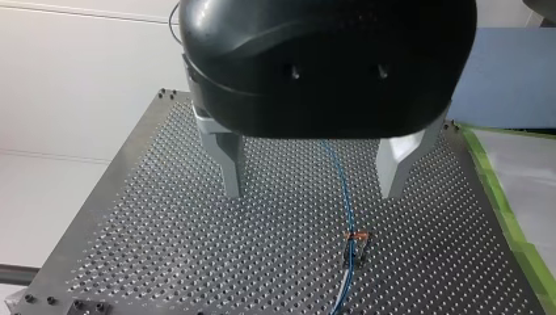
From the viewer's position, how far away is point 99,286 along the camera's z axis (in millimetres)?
593

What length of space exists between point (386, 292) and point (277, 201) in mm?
263

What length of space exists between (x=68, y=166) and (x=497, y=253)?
1803 mm

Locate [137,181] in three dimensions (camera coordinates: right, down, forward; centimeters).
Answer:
(-28.7, 2.3, 78.7)

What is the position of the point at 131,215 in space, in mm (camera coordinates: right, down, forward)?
(-269, 82, 713)

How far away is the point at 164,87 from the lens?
1.627 m

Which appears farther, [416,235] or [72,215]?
[72,215]

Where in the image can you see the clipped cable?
(350, 211)

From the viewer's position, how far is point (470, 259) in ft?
2.314

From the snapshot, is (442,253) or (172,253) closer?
(172,253)

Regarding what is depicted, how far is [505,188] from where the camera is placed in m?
0.887

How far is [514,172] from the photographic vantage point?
94.3cm

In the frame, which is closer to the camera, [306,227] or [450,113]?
[306,227]

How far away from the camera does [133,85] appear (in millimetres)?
1631

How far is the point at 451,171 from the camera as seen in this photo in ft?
3.002

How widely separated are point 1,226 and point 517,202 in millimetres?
1740

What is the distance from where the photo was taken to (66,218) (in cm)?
161.0

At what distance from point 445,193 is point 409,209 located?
0.109m
